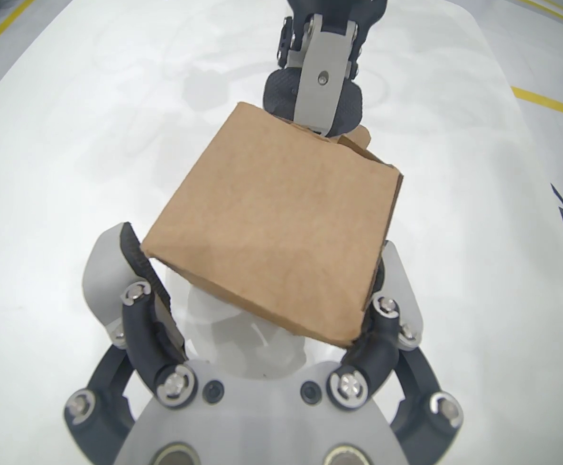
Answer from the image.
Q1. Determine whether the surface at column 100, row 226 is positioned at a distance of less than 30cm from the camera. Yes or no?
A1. yes

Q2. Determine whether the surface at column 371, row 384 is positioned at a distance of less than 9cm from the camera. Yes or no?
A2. yes

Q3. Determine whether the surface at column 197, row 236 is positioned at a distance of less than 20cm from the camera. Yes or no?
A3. yes

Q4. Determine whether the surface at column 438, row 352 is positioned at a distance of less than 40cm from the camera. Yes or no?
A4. yes

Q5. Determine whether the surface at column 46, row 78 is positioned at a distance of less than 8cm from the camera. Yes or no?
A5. no

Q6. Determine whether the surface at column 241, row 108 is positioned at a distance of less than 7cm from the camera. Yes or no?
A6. no

